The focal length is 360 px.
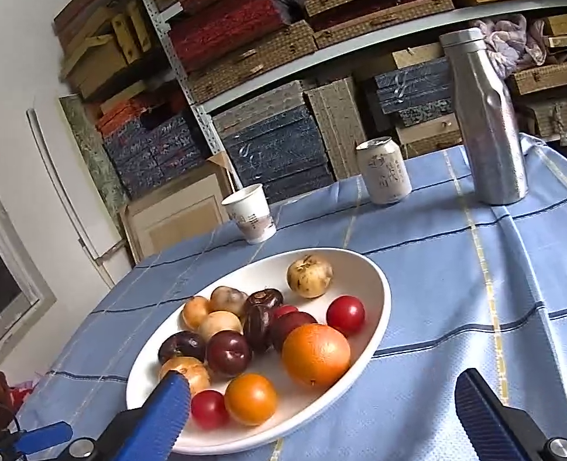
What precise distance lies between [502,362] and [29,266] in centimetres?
163.7

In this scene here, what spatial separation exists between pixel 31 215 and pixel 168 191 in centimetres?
64.6

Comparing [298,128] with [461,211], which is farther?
[298,128]

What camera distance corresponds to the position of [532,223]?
30.9 centimetres

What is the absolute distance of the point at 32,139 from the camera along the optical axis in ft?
4.410

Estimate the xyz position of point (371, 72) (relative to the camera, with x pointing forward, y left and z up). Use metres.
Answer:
(1.319, -0.331, 0.642)

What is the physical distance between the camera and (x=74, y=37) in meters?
1.421

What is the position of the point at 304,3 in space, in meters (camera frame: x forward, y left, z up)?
(1.144, -0.052, 0.845)

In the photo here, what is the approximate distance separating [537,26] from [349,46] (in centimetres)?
71.3

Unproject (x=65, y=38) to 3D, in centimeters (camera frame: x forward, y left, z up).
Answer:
(152.5, 122.9, 109.2)

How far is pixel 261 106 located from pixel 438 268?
123.5 cm

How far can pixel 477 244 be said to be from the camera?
0.324 metres

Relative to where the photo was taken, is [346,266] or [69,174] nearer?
[346,266]

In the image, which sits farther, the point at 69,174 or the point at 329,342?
the point at 69,174

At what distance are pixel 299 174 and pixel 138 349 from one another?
1.135 m

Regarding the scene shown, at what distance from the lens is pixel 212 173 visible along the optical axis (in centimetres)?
146.7

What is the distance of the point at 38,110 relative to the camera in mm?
1356

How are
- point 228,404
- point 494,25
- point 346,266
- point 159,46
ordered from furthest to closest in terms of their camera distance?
1. point 159,46
2. point 494,25
3. point 346,266
4. point 228,404

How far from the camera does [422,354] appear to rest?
23.5cm

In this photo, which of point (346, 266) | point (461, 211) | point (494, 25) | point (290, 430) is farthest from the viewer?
point (494, 25)

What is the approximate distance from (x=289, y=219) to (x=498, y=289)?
40.8 cm

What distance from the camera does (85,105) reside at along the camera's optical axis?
1.622 meters

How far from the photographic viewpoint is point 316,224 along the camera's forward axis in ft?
1.838
